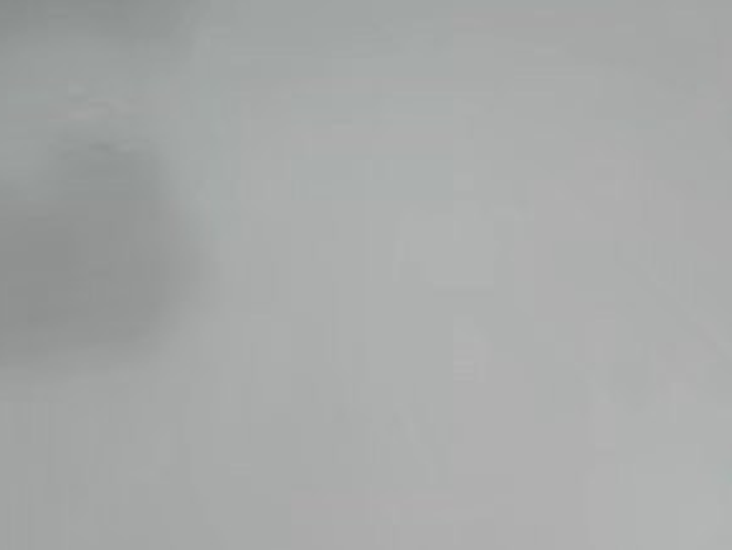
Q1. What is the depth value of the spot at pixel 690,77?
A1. 381 mm

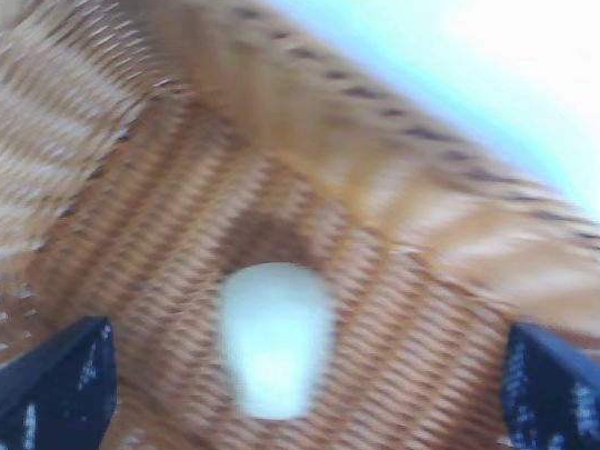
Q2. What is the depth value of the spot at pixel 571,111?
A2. 280 mm

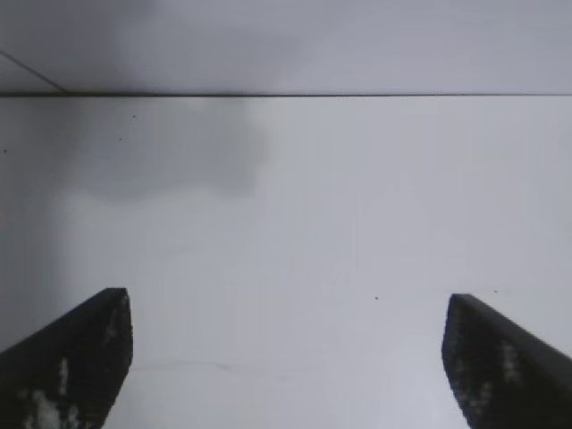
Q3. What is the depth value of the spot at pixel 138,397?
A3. 274 mm

